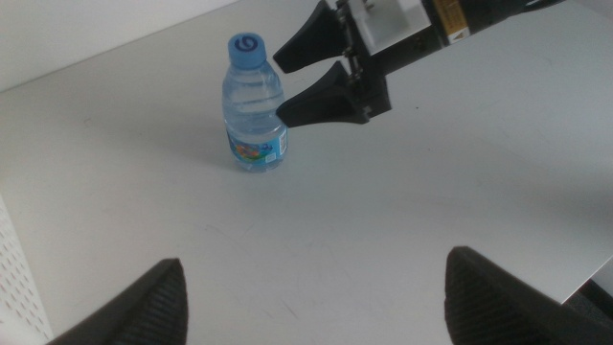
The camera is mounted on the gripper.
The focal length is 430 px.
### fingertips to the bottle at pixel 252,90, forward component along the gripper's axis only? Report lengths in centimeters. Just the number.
30

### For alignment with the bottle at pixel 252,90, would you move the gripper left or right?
left

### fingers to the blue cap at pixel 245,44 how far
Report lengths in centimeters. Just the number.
30

